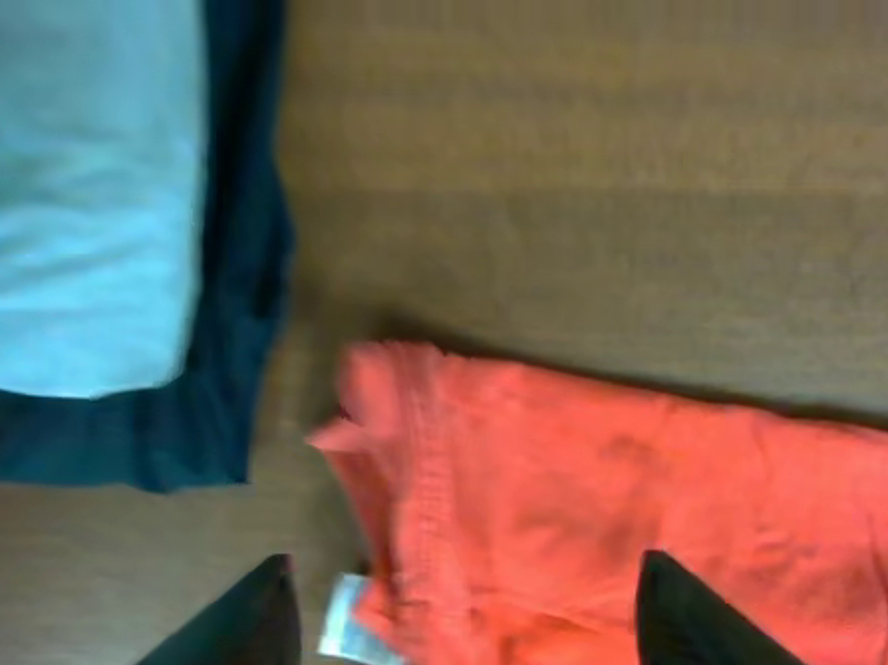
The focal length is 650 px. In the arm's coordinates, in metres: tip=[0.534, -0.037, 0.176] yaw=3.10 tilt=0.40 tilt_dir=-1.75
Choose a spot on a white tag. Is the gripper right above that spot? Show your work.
White tag: pixel (350, 620)
Where the gripper would land: (446, 417)
Error right in the picture ≈ -0.040 m
Error up in the picture ≈ -0.091 m
Picture right, in the arm's axes = (cos(yaw), sin(yaw)) = (cos(3.10), sin(3.10)) = (-0.999, 0.042)
Picture up, in the arm's axes = (-sin(yaw), cos(yaw)) = (-0.042, -0.999)
Move = error right · picture right + error up · picture up = -0.040 · (-0.999, 0.042) + (-0.091) · (-0.042, -0.999) = (0.044, 0.089) m
Target = tip + move = (0.534, -0.037) + (0.044, 0.089) = (0.578, 0.052) m
Length of the move = √(0.044² + 0.089²) = 0.099 m
Lined up (within 0.02 m)? 0.099 ≥ 0.02, so no
